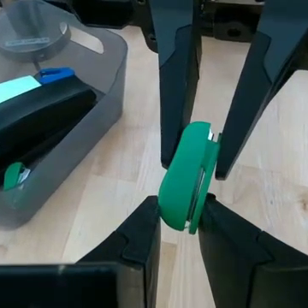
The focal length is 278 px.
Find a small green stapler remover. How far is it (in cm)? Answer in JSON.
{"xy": [186, 174], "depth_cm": 9.3}
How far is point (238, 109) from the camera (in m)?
0.09
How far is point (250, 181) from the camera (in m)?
0.27
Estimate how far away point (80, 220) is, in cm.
24.7
